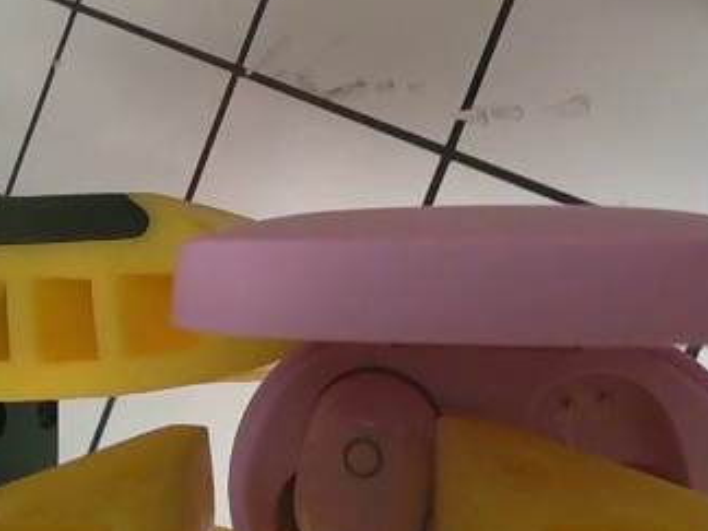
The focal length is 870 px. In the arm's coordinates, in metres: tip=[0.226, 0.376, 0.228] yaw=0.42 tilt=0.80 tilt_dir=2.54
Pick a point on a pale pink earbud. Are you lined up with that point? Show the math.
Pale pink earbud: pixel (363, 484)
Spot straight below the gripper: (322, 467)
Error right in the picture ≈ 0.005 m
Error up in the picture ≈ -0.002 m
Picture right, in the arm's axes = (cos(yaw), sin(yaw)) = (cos(0.42), sin(0.42)) = (0.913, 0.408)
Picture up, in the arm's axes = (-sin(yaw), cos(yaw)) = (-0.408, 0.913)
Move = error right · picture right + error up · picture up = 0.005 · (0.913, 0.408) + (-0.002) · (-0.408, 0.913) = (0.005, 0.000) m
Target = tip + move = (0.226, 0.376) + (0.005, 0.000) = (0.231, 0.376) m
Length of the move = √(0.005² + 0.000²) = 0.005 m
Lined up (within 0.02 m)? 0.005 < 0.02, so yes
